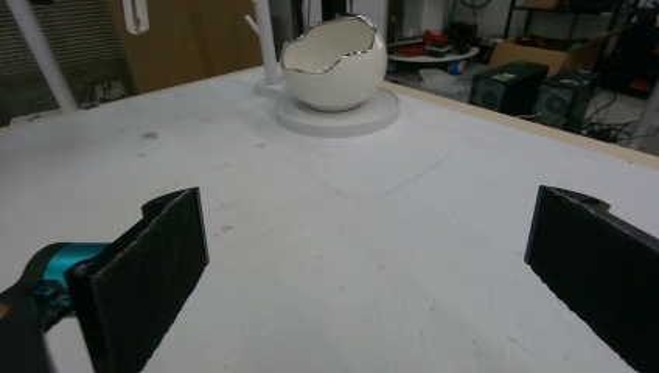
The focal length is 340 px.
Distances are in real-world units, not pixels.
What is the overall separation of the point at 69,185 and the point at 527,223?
428 mm

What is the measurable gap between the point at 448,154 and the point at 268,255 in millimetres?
220

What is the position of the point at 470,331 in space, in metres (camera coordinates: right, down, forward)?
(0.079, 0.082, 0.188)

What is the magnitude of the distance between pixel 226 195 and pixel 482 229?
222 millimetres

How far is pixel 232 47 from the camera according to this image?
61.21 inches

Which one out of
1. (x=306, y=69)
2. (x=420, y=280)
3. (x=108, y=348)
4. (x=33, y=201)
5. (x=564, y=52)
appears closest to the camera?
(x=108, y=348)

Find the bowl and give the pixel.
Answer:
(333, 64)

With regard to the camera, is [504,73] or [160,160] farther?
[504,73]

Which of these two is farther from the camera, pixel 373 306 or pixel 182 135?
pixel 182 135

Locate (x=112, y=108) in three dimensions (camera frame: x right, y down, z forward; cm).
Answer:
(-34.6, -12.5, 53.6)

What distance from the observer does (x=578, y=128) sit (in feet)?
5.264

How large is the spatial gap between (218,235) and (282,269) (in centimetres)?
6.7

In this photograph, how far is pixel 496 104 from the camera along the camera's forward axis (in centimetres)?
150.5

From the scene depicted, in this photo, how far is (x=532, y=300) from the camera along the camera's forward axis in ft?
0.668

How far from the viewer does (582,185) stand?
0.299 meters

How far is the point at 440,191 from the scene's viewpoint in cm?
30.2

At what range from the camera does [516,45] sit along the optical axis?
7.526ft

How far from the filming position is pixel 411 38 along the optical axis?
10.144 ft
